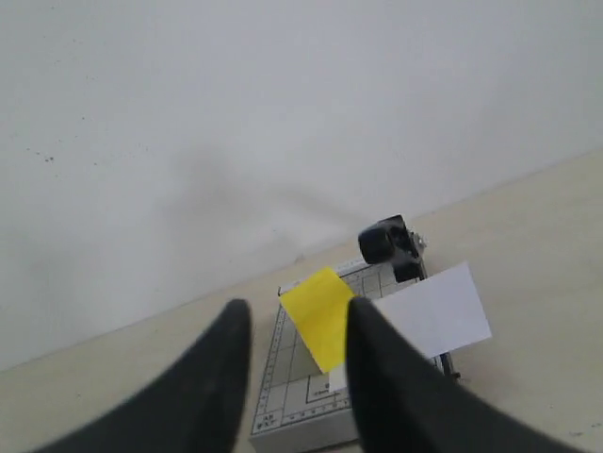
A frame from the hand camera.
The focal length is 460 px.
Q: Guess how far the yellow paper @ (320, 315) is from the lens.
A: About 41.9 cm.
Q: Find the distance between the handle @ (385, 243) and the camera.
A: Somewhere near 26.1 cm.
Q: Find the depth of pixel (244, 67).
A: It's roughly 62.3 cm from the lens.
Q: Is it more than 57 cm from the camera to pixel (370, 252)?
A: no
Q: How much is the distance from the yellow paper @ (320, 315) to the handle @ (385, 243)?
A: That's roughly 17.8 cm.
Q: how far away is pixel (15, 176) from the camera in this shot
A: It's roughly 72.6 cm from the lens.
